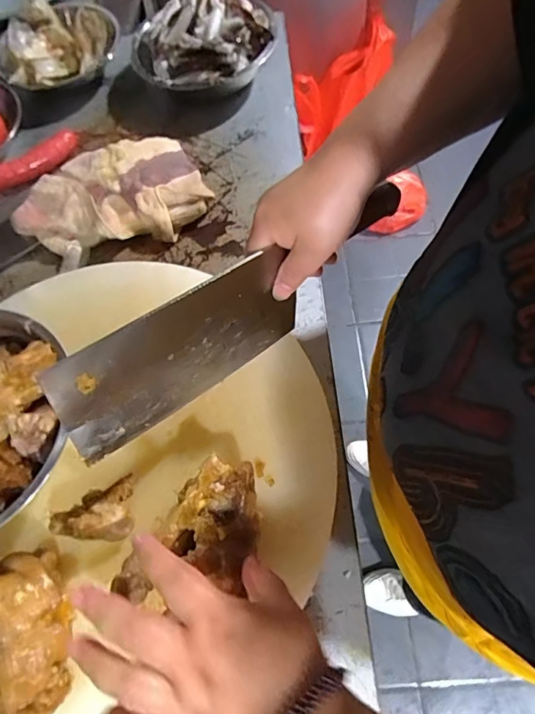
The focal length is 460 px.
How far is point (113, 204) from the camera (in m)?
0.529
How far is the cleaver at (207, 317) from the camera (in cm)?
36.1
